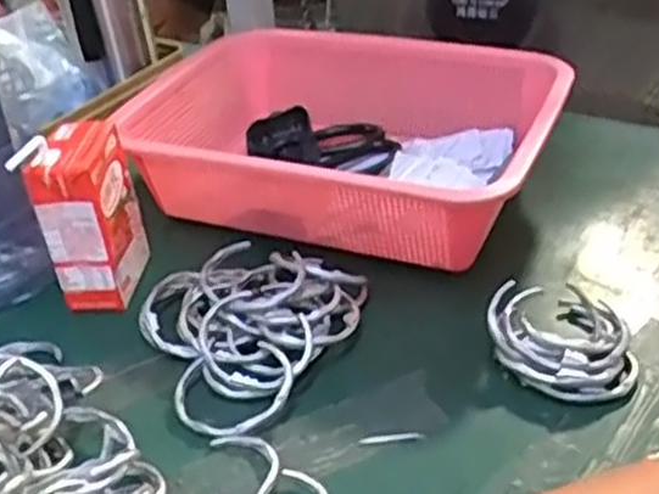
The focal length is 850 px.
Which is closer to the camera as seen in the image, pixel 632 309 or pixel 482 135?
pixel 632 309

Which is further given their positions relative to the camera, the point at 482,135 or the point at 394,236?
the point at 482,135

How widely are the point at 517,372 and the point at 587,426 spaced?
0.05m

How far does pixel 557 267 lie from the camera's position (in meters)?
0.56

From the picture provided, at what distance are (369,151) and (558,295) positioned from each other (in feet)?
0.65

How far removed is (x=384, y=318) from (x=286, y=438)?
11.1cm

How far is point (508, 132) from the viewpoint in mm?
640

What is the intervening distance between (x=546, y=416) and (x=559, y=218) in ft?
0.64

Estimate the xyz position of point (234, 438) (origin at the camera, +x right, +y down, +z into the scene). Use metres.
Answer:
(-0.050, 0.101, 0.447)

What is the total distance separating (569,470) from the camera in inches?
16.46

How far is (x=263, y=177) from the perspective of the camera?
53.8 centimetres

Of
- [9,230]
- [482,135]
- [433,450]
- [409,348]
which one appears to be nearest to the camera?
[433,450]

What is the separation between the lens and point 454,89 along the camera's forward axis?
0.66 meters

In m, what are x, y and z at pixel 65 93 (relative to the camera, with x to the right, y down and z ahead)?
(-0.227, -0.132, 0.723)

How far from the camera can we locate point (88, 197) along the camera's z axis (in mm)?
501

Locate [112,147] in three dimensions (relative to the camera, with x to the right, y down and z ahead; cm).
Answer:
(-13.7, -6.3, 53.2)

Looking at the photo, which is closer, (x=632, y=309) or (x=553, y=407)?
(x=553, y=407)

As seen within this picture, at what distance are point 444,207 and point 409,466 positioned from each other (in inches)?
6.10

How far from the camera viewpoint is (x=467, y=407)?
1.510 feet

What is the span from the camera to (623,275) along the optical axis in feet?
1.78

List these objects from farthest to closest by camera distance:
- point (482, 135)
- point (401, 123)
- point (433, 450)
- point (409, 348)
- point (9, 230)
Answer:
point (401, 123), point (482, 135), point (9, 230), point (409, 348), point (433, 450)

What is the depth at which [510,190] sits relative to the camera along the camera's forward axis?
19.28 inches

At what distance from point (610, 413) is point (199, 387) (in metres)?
0.23
